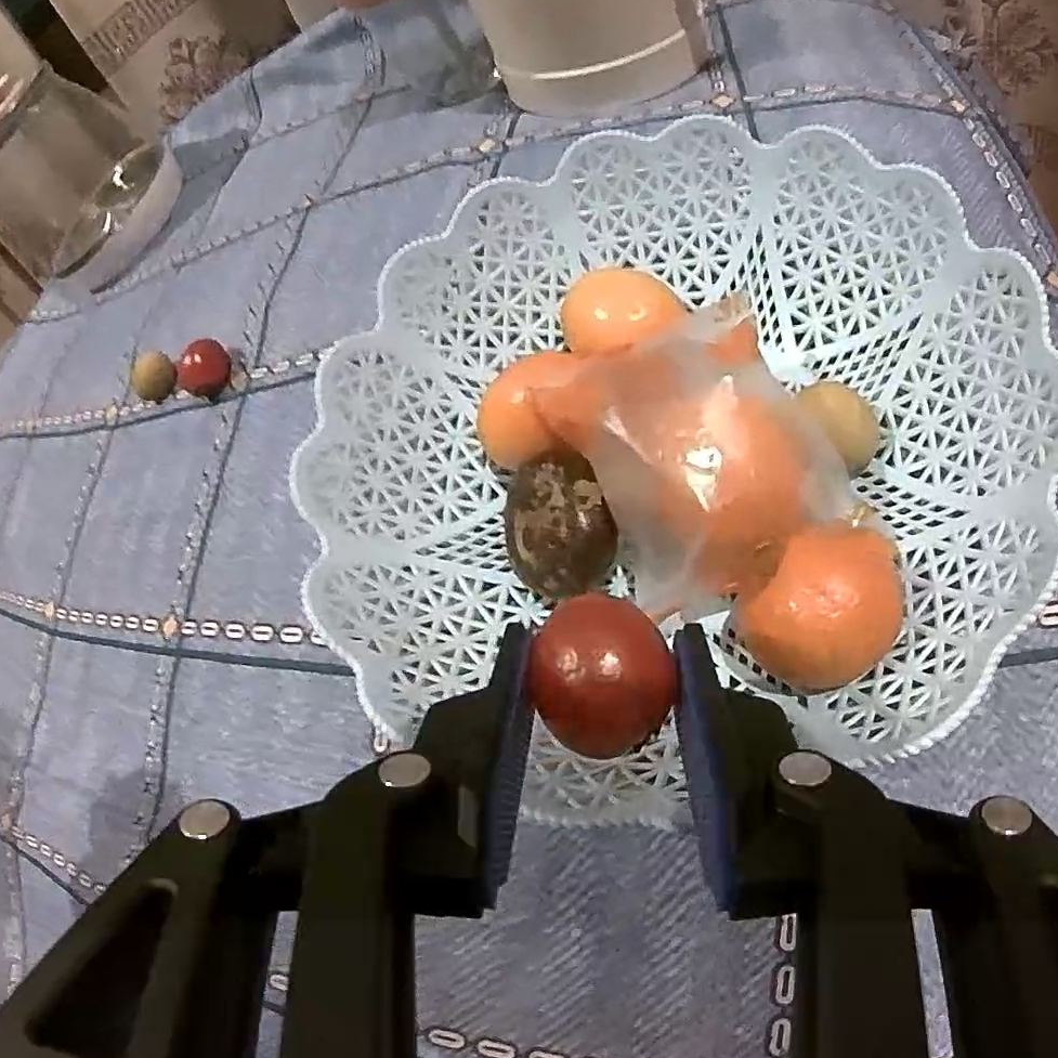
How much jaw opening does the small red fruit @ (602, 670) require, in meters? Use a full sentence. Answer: Width-wise, the small red fruit @ (602, 670) comes in at 0.026 m.
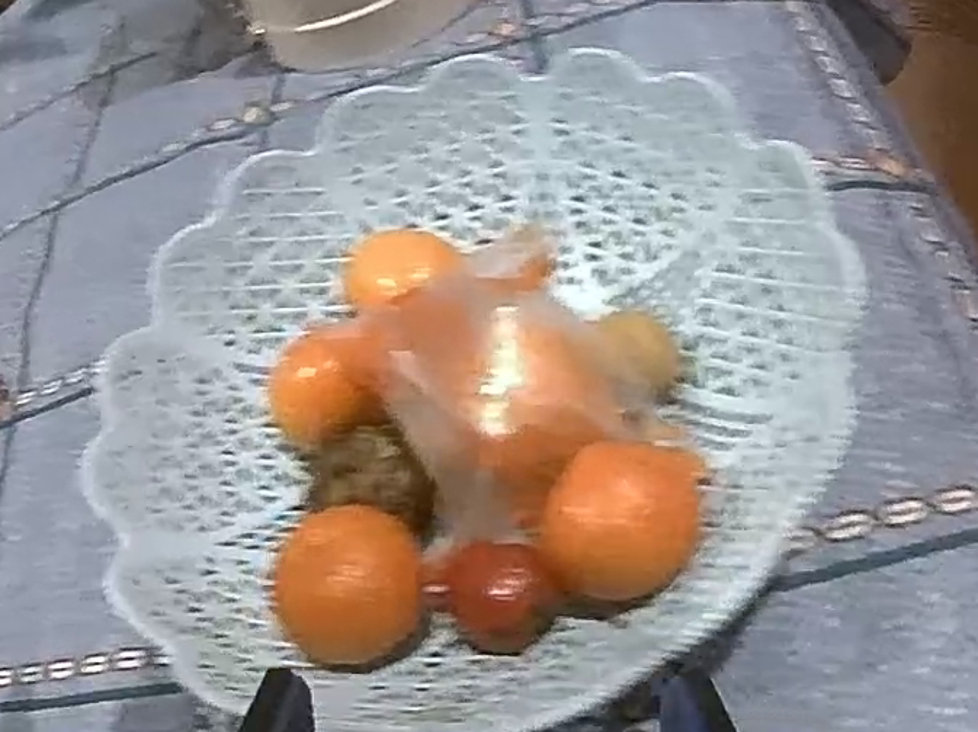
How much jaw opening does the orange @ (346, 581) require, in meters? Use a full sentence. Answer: Width-wise, the orange @ (346, 581) comes in at 0.038 m.
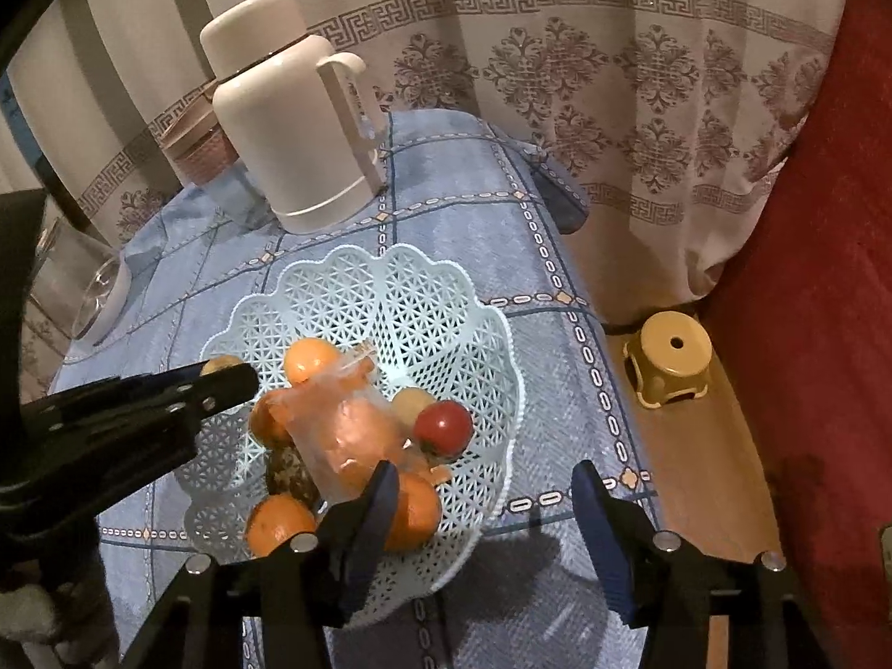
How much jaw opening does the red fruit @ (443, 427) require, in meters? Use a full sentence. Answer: Width-wise, the red fruit @ (443, 427) comes in at 0.028 m.
